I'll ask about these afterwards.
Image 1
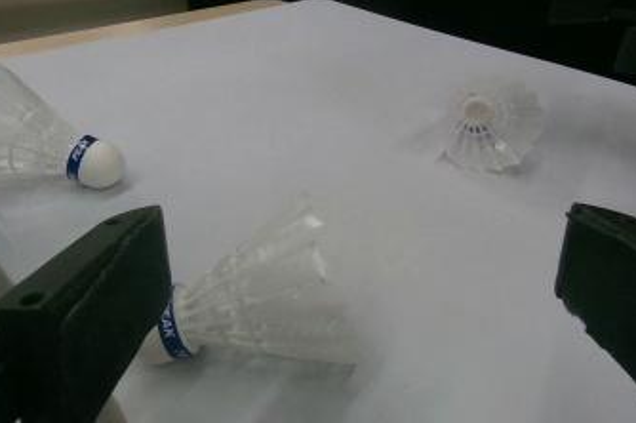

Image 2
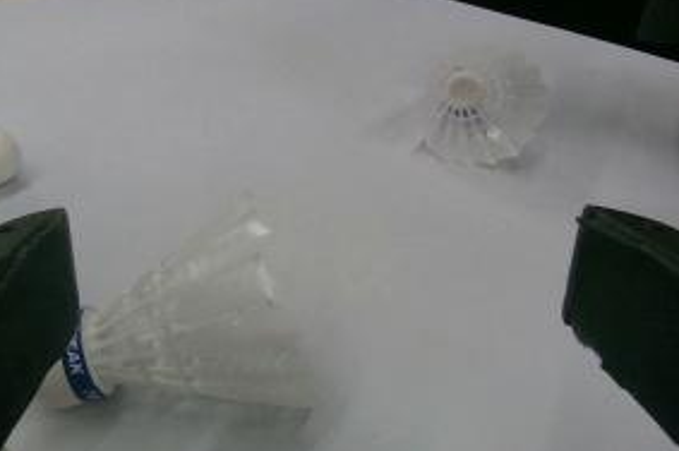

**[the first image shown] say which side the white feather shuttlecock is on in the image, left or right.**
right

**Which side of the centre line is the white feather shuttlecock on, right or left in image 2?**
right

